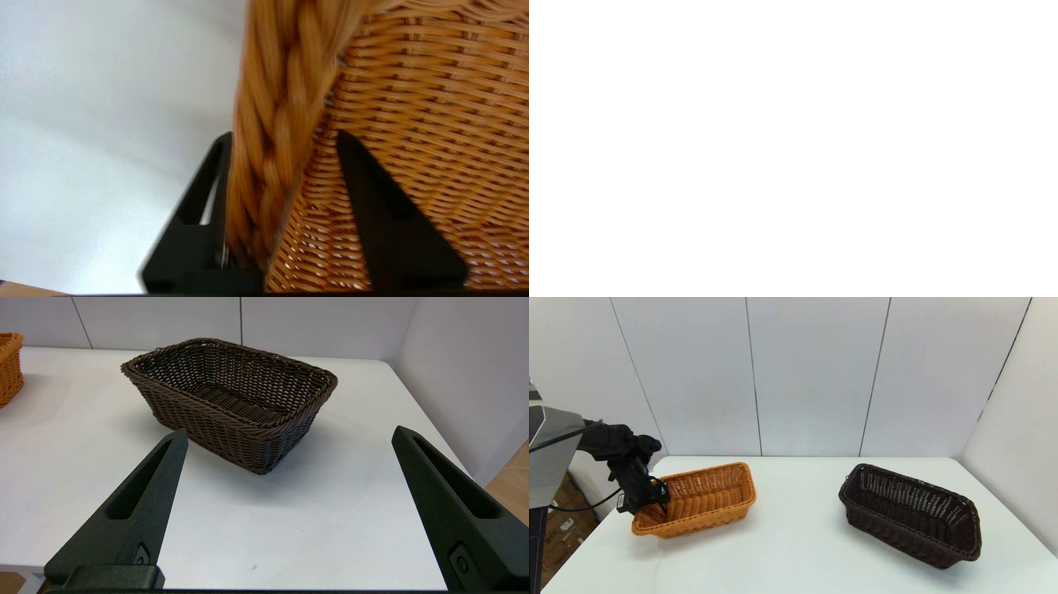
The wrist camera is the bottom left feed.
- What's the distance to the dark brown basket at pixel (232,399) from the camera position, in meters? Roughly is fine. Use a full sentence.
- In camera coordinates, the dark brown basket at pixel (232,399) has a depth of 0.51 meters.
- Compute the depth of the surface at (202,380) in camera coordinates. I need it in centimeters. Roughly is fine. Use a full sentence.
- In camera coordinates, the surface at (202,380) has a depth of 54 centimeters.
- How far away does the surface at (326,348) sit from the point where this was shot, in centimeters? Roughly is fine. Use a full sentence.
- The estimated depth of the surface at (326,348) from the camera is 70 centimeters.
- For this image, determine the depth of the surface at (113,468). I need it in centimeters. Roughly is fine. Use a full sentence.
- The distance from the camera to the surface at (113,468) is 39 centimeters.
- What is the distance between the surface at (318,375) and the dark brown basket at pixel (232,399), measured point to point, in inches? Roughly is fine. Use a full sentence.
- distance from the surface at (318,375) to the dark brown basket at pixel (232,399) is roughly 7 inches
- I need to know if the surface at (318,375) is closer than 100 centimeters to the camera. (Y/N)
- Y
